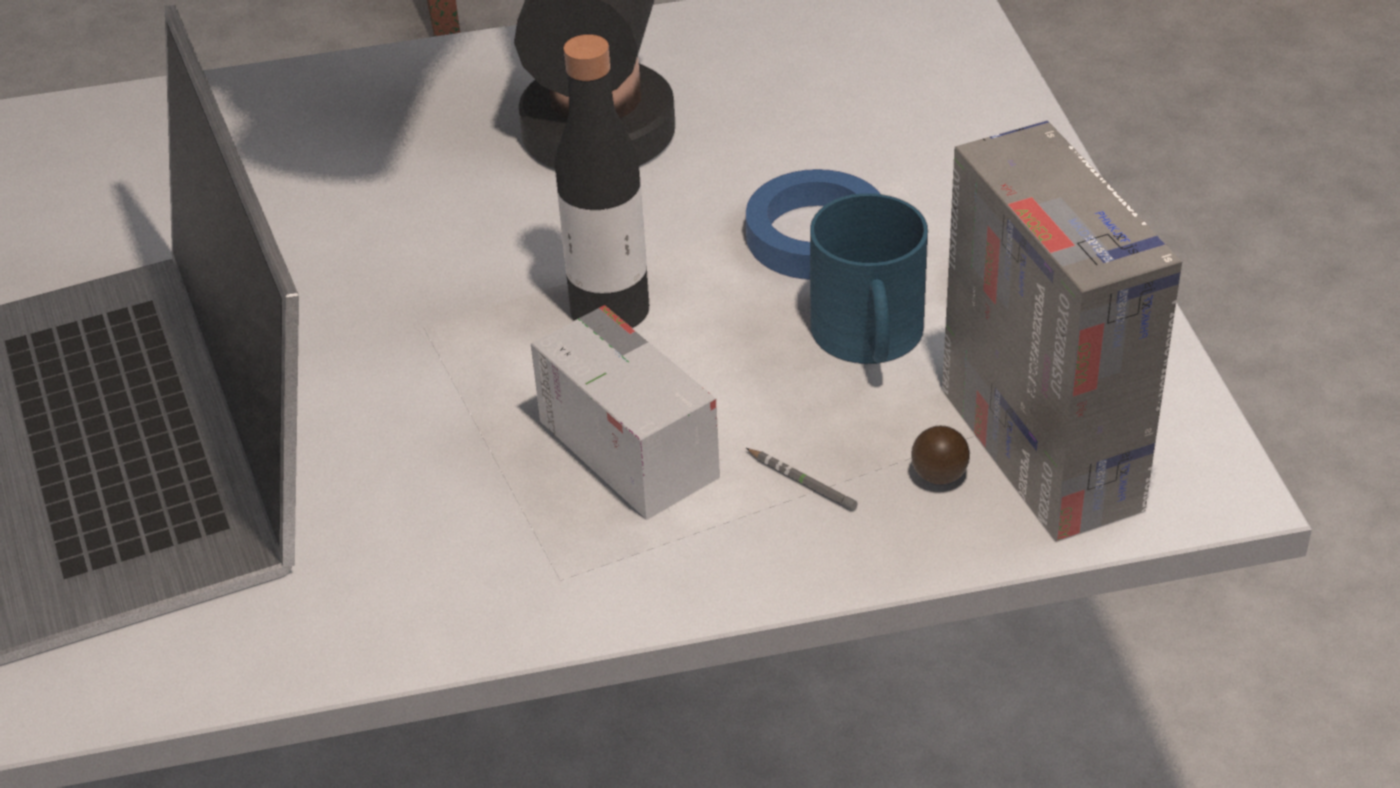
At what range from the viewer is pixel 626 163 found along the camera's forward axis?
1453 millimetres

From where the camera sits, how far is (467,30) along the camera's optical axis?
304.5cm

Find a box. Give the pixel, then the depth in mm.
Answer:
(626, 411), 1367 mm

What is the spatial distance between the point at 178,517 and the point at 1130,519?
63.8cm

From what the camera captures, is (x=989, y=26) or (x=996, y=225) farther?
(x=989, y=26)

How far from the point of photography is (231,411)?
1459 mm

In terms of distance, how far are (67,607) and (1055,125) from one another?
872mm

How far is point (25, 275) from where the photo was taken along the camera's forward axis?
1623mm

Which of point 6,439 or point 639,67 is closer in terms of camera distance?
point 6,439

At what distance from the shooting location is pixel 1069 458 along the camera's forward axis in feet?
4.321

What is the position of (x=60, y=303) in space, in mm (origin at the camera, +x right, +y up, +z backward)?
(-485, 69, -1576)

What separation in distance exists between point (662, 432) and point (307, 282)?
38.7 cm

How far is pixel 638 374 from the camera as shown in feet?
4.574

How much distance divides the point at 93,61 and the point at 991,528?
204.8cm

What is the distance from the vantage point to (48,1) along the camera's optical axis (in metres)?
3.154

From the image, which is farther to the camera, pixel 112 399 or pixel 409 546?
pixel 112 399

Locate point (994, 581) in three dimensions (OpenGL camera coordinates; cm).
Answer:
(19.1, -12.1, -134.4)

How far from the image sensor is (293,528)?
1348 mm
